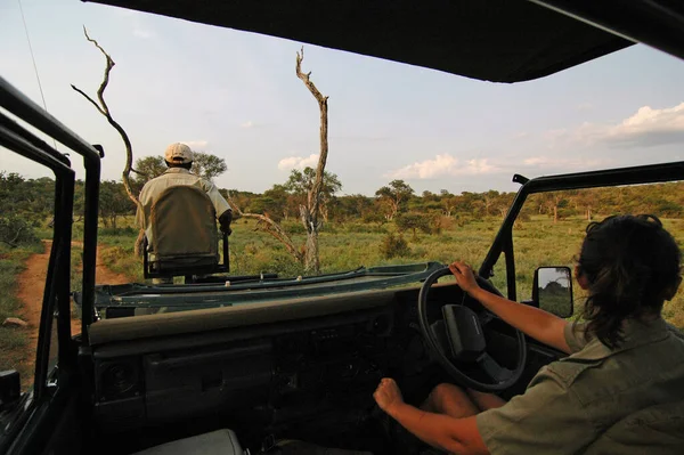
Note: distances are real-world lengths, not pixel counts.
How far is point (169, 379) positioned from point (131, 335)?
0.31 m

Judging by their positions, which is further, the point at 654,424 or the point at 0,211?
the point at 0,211

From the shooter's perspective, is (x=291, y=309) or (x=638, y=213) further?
(x=291, y=309)

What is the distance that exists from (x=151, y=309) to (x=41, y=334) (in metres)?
0.69

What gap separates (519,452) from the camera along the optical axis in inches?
46.2

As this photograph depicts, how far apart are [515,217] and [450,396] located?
1.12 m

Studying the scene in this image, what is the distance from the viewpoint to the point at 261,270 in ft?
42.9

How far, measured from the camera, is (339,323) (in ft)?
7.34

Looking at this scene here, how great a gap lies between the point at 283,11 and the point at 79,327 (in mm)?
1358

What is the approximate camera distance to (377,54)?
6.82 ft

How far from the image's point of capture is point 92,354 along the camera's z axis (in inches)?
66.2

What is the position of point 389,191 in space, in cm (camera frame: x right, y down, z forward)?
(338, -261, 3231)

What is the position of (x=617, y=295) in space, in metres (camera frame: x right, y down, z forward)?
(0.71, 0.18, 1.17)

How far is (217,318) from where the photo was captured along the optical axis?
1.86 meters

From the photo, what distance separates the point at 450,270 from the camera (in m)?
2.20

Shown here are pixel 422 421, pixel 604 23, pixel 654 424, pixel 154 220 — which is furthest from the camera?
pixel 154 220

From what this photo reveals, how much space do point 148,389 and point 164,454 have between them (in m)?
0.28

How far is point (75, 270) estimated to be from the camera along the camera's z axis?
58.0 inches

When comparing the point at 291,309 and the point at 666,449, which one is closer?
the point at 666,449

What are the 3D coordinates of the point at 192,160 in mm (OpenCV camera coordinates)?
(-1488, -668, 4492)

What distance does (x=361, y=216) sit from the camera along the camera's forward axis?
3284 centimetres

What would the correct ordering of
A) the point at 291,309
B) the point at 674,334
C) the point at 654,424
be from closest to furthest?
the point at 654,424
the point at 674,334
the point at 291,309

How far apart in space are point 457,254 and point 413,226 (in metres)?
8.20
